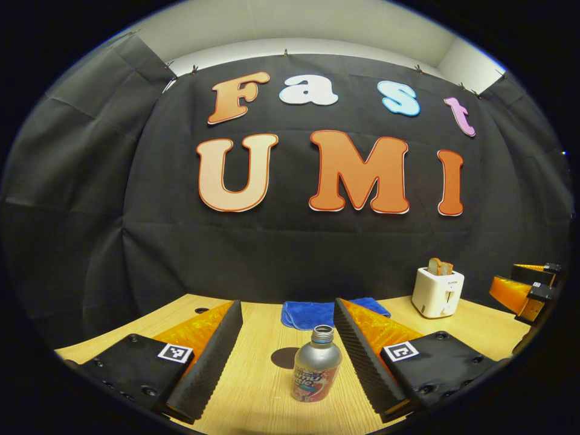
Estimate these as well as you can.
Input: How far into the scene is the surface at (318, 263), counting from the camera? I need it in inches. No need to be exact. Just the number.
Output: 24
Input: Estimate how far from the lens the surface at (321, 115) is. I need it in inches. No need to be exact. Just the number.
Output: 24
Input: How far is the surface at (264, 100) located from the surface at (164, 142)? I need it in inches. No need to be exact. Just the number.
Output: 17
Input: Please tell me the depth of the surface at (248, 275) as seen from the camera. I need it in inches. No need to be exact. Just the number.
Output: 24
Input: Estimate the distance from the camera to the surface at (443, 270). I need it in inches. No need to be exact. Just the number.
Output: 19
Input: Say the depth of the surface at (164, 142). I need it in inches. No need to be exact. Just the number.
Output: 24
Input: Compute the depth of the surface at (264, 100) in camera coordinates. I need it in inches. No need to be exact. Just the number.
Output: 23
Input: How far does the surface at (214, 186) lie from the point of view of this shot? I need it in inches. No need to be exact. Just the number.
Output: 23
